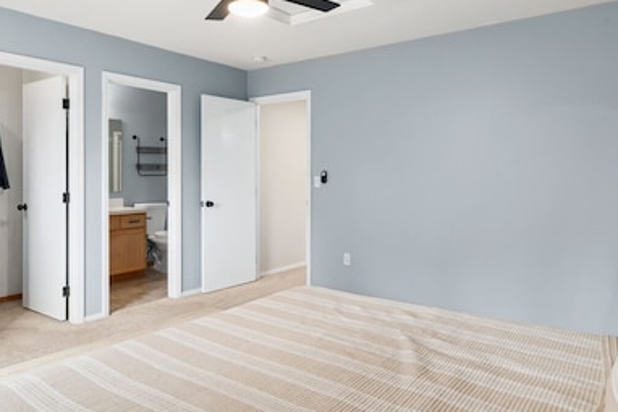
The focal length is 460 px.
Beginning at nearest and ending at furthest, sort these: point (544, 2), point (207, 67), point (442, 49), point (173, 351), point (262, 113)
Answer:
point (173, 351) < point (544, 2) < point (442, 49) < point (207, 67) < point (262, 113)

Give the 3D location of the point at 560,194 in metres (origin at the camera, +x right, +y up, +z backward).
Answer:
(1.83, 0.09, -3.51)

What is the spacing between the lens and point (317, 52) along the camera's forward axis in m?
4.44

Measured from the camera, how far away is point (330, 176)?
4639 millimetres

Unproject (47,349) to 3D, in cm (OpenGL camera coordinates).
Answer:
(-185, -101, -320)

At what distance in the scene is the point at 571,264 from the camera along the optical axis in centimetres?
351

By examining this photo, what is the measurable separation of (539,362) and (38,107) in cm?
417

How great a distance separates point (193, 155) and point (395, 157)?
2.02 meters

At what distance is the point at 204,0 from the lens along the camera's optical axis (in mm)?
3011

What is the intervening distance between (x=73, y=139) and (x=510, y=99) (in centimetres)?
352

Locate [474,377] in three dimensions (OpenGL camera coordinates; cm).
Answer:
(51, -53, -152)

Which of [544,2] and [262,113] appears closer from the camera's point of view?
[544,2]

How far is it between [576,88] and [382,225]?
1.87 metres

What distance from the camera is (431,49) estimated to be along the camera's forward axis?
157 inches

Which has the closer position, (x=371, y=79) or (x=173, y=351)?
(x=173, y=351)

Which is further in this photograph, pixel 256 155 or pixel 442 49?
pixel 256 155

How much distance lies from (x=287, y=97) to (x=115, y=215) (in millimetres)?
2257

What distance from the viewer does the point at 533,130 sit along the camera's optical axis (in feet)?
11.8

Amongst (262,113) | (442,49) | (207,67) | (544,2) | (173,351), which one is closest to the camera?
(173,351)

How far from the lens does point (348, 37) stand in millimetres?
3972

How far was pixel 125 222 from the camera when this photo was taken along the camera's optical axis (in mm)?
5032

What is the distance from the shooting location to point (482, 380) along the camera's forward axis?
58.9 inches

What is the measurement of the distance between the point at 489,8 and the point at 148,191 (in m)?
4.52
